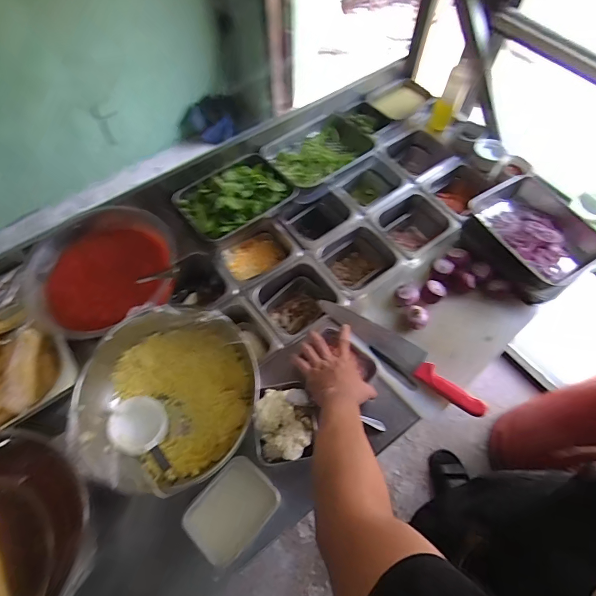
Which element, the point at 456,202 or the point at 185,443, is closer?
the point at 185,443

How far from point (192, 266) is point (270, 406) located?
0.411 metres

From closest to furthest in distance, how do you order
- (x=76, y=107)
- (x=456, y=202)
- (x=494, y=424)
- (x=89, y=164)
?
(x=456, y=202)
(x=494, y=424)
(x=76, y=107)
(x=89, y=164)

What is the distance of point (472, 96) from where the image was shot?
1.005 m

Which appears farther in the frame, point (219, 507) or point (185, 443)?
point (185, 443)

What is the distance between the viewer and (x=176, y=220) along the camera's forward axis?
2.914ft

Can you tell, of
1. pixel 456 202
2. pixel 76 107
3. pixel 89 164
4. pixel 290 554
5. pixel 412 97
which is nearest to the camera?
pixel 456 202

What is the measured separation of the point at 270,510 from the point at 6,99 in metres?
1.857

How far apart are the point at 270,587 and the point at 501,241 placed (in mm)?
1244

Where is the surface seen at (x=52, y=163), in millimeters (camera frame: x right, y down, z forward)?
(-1167, -639, 1804)

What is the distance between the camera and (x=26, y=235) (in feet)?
6.306

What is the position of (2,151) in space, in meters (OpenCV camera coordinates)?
(-1.291, -0.638, 1.657)

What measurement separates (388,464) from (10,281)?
1299 mm

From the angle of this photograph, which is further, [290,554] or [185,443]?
[290,554]

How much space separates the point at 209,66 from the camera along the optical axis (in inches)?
72.26

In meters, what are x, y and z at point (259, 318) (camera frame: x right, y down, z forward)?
(-0.083, 0.044, 0.820)

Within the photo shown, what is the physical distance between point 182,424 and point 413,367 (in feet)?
1.487

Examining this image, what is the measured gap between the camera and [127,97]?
1796mm

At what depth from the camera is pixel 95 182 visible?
1.982m

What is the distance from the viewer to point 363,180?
1.081 metres

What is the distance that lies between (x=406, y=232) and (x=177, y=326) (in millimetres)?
663

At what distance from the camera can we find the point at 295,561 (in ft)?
4.130

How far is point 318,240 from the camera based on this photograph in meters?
0.937
